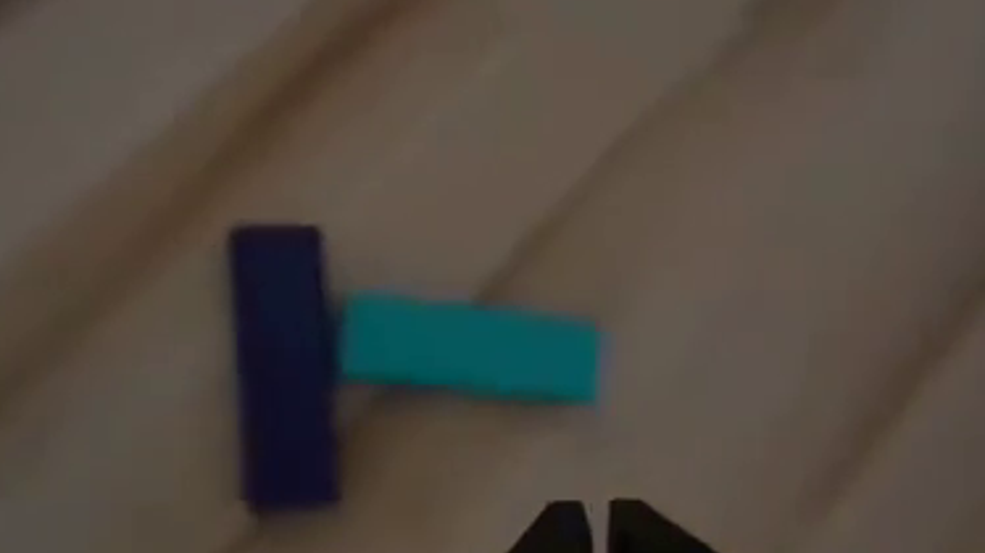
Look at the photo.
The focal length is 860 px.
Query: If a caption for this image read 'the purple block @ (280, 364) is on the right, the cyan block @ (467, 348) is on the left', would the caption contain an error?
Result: Yes.
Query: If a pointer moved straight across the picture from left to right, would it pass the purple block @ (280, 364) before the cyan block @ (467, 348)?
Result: Yes.
